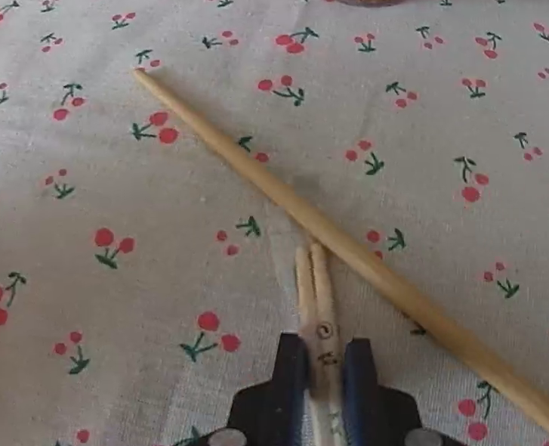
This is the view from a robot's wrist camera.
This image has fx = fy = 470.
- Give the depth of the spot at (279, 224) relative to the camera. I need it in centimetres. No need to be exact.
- roughly 14 cm
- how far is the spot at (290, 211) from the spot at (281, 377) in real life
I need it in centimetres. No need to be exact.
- roughly 6 cm
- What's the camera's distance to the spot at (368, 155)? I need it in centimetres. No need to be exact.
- roughly 15 cm
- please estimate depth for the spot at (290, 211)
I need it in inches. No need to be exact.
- roughly 6 in
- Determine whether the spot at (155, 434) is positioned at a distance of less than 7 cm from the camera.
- nope
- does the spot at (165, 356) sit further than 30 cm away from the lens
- nope
